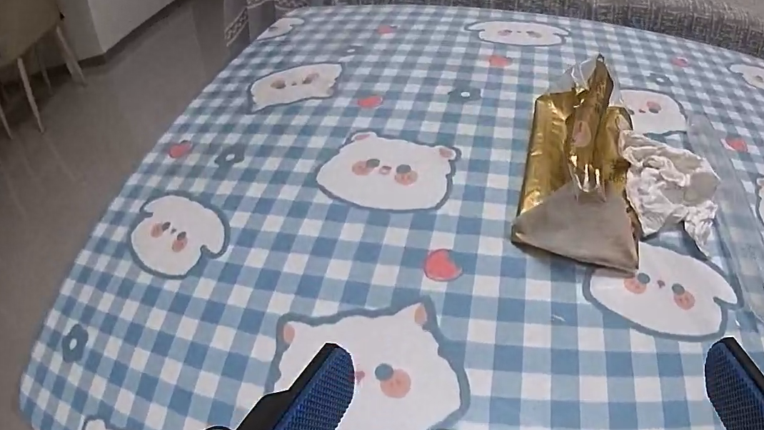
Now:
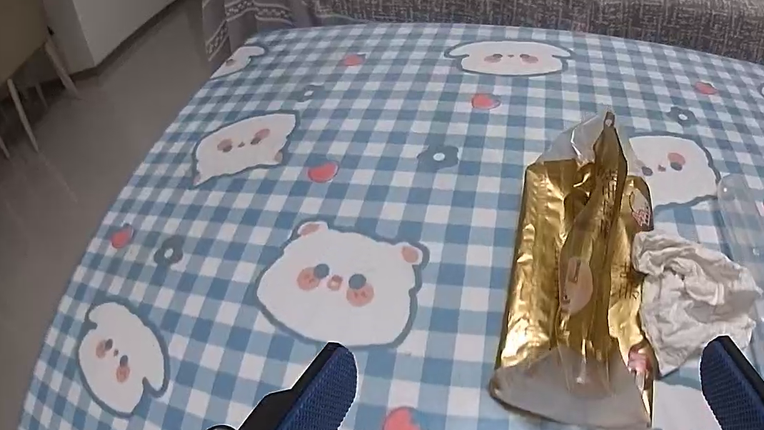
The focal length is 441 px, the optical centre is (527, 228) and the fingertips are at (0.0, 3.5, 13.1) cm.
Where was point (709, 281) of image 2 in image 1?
[678, 171]
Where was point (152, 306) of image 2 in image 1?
[214, 193]
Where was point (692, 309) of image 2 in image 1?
[665, 190]
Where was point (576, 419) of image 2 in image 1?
[579, 257]
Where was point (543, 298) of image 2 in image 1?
[551, 179]
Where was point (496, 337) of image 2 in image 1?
[515, 205]
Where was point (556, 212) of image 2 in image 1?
[560, 127]
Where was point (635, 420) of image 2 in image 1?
[626, 258]
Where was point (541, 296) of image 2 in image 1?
[549, 177]
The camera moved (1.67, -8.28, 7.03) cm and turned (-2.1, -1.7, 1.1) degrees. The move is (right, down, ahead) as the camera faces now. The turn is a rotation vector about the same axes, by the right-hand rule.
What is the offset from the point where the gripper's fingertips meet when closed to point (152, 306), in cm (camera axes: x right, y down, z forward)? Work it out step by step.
Match in image 1: (214, 193)
Lens distortion: too large to triangulate
Estimated depth ≈ 20.8 cm
Right of the camera ≈ -24.7 cm
Down from the camera ≈ 5.1 cm
From the fingertips = (right, down, depth) − fingertips = (-24.7, 5.1, 20.8) − (0.0, 3.5, 13.1) = (-24.7, 1.6, 7.7) cm
Would the fingertips close on that exact spot? no
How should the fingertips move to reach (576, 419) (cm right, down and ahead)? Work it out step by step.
Match in image 1: (579, 257)
Lens distortion: too large to triangulate
Estimated depth ≈ 19.1 cm
Right of the camera ≈ 2.3 cm
Down from the camera ≈ 8.9 cm
From the fingertips = (right, down, depth) − fingertips = (2.3, 8.9, 19.1) − (0.0, 3.5, 13.1) = (2.3, 5.4, 6.0) cm
Would the fingertips close on that exact spot? no
